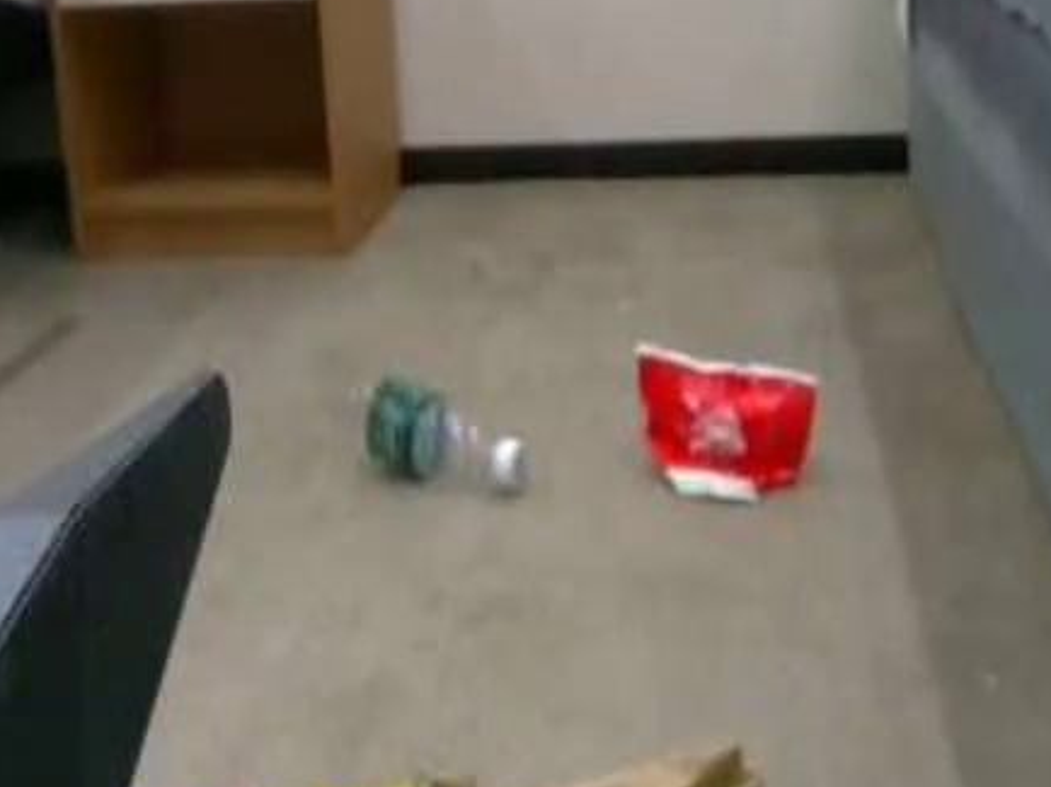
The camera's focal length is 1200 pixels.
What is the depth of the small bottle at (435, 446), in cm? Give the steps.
Real size ≈ 15.1 cm
Edge pixels: (366, 412), (522, 490)
Apparent size = √((522 - 366)² + (490 - 412)²) = 174 px
Distance = focal length · real size / apparent size = 1200 · 15.1 / 174 = 104.1 cm
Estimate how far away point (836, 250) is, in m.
1.596
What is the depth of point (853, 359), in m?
1.291
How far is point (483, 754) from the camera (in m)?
0.772
